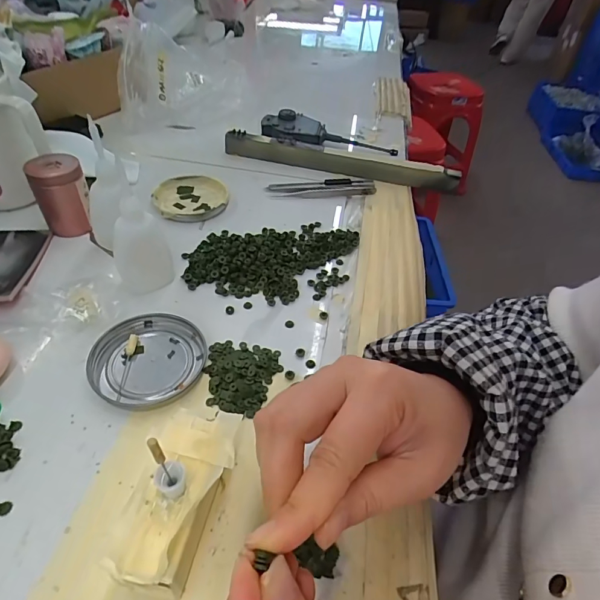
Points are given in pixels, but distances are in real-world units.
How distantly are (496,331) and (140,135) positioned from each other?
0.529m

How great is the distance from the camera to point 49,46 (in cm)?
48.8

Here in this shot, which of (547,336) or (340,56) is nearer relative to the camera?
(547,336)

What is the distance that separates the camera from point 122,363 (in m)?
0.293

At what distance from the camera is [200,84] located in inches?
23.88

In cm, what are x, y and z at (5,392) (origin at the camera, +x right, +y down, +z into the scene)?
(-19.6, 6.1, 26.8)

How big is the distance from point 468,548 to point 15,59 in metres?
0.634

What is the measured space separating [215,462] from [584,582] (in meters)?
0.184

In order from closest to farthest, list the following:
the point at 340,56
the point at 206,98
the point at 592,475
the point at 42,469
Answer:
the point at 592,475 < the point at 42,469 < the point at 206,98 < the point at 340,56

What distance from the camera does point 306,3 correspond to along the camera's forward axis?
1402 mm

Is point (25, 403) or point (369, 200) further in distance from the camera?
point (369, 200)

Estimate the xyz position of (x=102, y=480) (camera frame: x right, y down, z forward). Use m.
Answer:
(-0.116, 0.106, 0.236)

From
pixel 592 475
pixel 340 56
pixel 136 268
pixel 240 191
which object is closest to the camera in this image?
pixel 592 475

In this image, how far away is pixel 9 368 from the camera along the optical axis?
0.275 meters

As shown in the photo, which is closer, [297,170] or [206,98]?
[297,170]

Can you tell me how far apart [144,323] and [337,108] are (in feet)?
3.004

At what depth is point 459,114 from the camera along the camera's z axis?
1836 millimetres

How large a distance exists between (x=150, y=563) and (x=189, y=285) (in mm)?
219

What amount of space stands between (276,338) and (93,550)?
0.173m

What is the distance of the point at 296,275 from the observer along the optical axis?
37.2 cm

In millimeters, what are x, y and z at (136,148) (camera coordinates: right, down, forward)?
(-234, -216, 576)

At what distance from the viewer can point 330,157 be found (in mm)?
502

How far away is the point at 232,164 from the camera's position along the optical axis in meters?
0.522
